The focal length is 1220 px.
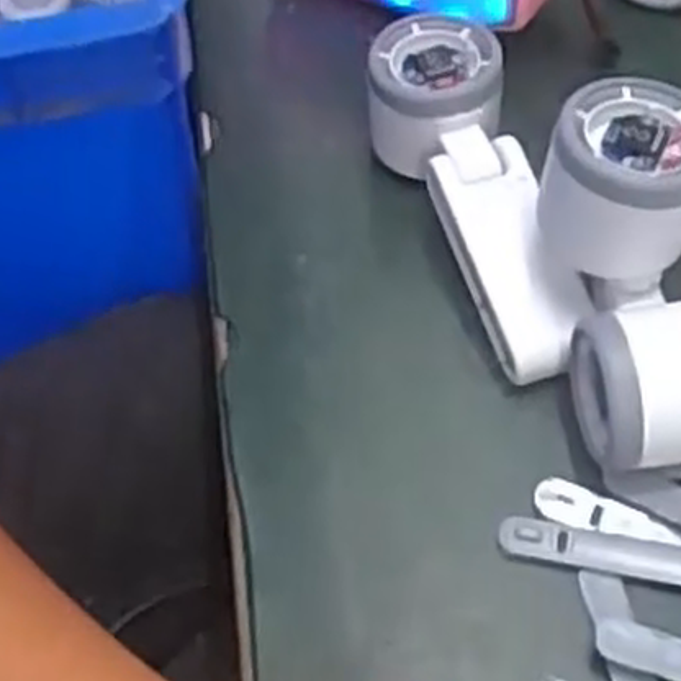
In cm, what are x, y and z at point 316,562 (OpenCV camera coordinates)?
(-0.9, 8.3, 46.0)

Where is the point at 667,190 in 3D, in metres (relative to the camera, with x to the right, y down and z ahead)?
(0.112, -0.051, 0.422)

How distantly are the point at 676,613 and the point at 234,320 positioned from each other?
21.2cm

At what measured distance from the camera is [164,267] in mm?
614

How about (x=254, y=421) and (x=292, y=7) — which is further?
(x=292, y=7)

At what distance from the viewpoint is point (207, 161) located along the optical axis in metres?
0.560

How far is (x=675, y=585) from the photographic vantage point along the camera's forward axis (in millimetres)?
450

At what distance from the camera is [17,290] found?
0.608 m

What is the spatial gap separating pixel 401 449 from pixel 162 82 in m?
0.185

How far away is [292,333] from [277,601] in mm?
121

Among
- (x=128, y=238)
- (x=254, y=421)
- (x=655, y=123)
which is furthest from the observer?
(x=128, y=238)

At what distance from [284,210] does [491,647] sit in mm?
214

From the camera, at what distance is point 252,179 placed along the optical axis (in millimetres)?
561

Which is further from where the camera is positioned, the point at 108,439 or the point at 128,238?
the point at 128,238

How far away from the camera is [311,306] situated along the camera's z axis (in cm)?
52.9

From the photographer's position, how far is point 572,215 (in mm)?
438

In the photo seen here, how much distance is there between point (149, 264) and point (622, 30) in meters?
0.263

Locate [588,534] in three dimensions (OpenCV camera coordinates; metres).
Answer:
(0.091, 0.071, 0.460)

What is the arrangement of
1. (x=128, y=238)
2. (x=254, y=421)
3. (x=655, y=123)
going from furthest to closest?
(x=128, y=238), (x=254, y=421), (x=655, y=123)

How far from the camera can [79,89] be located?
1.670 feet

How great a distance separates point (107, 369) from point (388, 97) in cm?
18.0

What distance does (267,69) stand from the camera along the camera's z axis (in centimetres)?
60.0
